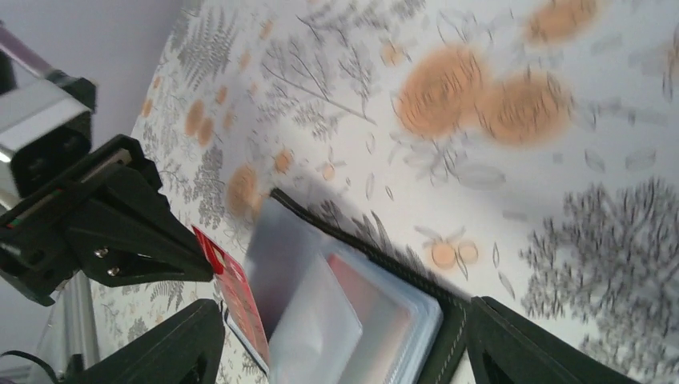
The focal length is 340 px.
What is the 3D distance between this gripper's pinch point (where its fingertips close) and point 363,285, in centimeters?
6.7

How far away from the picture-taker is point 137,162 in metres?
0.24

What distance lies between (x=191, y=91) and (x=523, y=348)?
410 millimetres

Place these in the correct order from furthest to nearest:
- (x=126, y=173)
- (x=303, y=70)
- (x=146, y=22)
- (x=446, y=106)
(x=146, y=22) > (x=303, y=70) > (x=126, y=173) > (x=446, y=106)

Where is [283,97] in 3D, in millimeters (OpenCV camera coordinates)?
(-44, -74, 260)

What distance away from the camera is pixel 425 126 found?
6.65 inches

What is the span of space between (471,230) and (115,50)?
1.861 ft

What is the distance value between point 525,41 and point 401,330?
132 mm

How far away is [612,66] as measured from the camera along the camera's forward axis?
0.12 meters

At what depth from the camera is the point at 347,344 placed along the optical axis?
157mm

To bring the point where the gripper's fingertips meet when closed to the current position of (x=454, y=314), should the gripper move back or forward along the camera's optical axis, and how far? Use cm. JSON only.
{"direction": "forward", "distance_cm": 4.1}

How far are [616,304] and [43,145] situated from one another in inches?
9.24

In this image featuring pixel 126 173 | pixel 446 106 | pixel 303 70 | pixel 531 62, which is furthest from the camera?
pixel 303 70

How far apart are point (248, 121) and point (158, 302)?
207 millimetres

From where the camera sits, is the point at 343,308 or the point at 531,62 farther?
the point at 343,308

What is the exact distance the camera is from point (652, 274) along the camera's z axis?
0.10 metres

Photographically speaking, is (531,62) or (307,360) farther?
(307,360)

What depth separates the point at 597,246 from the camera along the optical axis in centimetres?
11.4

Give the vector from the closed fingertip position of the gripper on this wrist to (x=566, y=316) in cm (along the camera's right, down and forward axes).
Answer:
(7.5, 0.7, 2.0)

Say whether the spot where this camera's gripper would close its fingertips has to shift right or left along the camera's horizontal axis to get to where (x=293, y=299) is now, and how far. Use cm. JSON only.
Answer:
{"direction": "left", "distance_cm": 2.9}

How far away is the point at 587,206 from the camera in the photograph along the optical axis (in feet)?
0.39

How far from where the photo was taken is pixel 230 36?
0.35 meters

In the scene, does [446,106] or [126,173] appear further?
[126,173]

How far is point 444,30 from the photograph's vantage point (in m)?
0.17

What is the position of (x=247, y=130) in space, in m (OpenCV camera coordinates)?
(-0.077, -0.054, 0.285)

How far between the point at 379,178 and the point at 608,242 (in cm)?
10.0

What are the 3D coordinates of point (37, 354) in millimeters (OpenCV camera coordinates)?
(-577, 303, 648)
